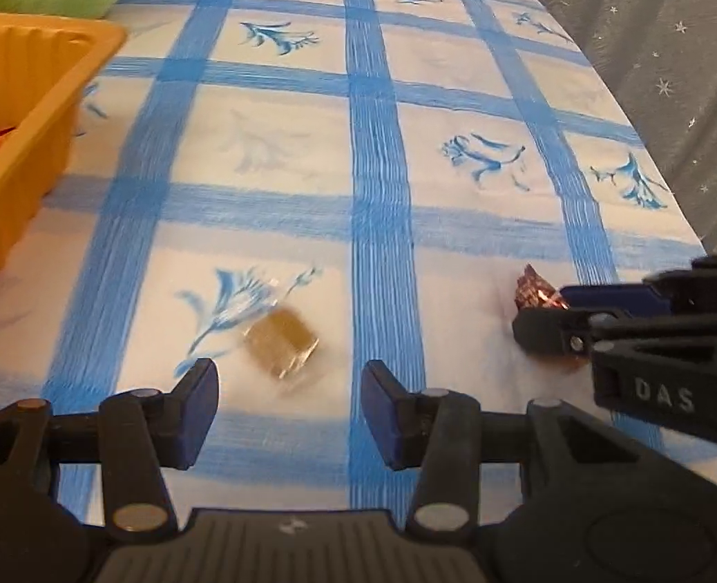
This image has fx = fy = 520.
Operator: Say whether point (625, 471) sits closer to the lens than point (566, 164) does.
Robot: yes
Operator: How far away from the viewer does the checked tablecloth @ (375, 139) sit, in inches? Roughly is fine. Reply in plain English.
Robot: The depth at the checked tablecloth @ (375, 139) is 11 inches.
Operator: Point (474, 55) — depth, in inches? Roughly is fine. Reply in plain English.
Robot: Along the camera's viewing axis, point (474, 55) is 14 inches out.
Operator: How far is point (599, 459) from me, looking through this camera, in inches? Roughly is fine. Reply in plain English.
Robot: The picture puts point (599, 459) at a depth of 3 inches.
Operator: How far does point (695, 127) lie from the point of view of this shot, in inches? Roughly is fine. Reply in plain English.
Robot: Relative to the camera, point (695, 127) sits at a depth of 28 inches.
Operator: Measure the straight-line distance from the checked tablecloth @ (375, 139) to point (336, 81). Answer in inches. Roughly is fine. Reply in plain English.
Robot: The vector from the checked tablecloth @ (375, 139) to point (336, 81) has a length of 2 inches.
